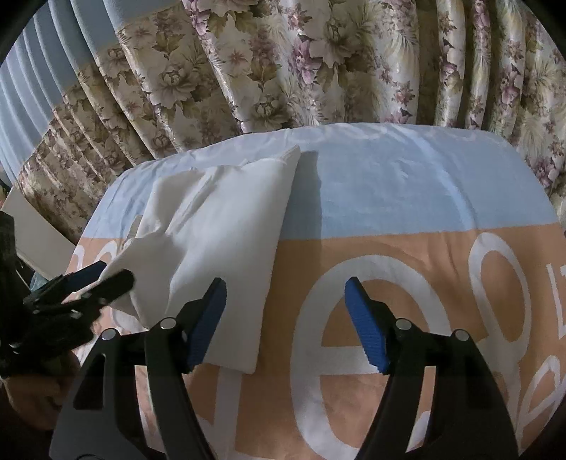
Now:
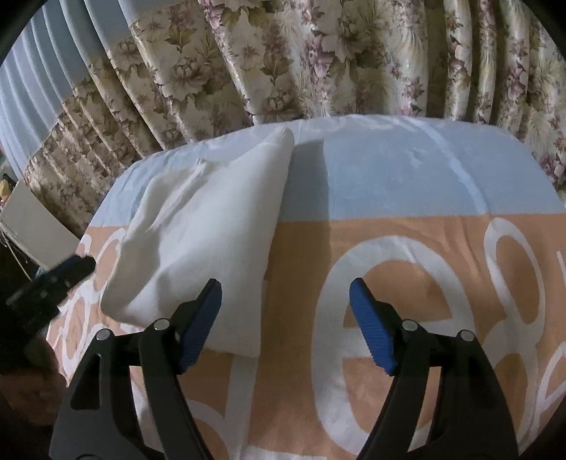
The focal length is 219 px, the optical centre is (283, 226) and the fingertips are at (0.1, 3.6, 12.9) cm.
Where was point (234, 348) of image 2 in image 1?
[228, 362]
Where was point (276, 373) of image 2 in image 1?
[258, 387]
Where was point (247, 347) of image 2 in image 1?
[242, 360]
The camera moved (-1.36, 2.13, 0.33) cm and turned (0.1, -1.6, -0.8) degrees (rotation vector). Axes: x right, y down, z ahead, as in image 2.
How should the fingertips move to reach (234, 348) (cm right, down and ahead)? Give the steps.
Match in image 1: (228, 362)
Lens distortion: too large to triangulate
Depth by eye ≈ 15.6 cm
Right of the camera ≈ -4.0 cm
Down from the camera ≈ 10.0 cm
From the fingertips = (right, down, depth) - fingertips = (-4.0, 10.0, 15.6) - (0.1, 3.6, 12.9) = (-4.1, 6.4, 2.7) cm
Between the fingers? no
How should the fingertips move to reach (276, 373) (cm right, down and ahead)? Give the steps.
Match in image 1: (258, 387)
Lens distortion: too large to triangulate
Depth by eye ≈ 15.3 cm
Right of the camera ≈ -0.6 cm
Down from the camera ≈ 12.3 cm
From the fingertips = (right, down, depth) - fingertips = (-0.6, 12.3, 15.3) - (0.1, 3.6, 12.9) = (-0.7, 8.7, 2.4) cm
Between the fingers? no
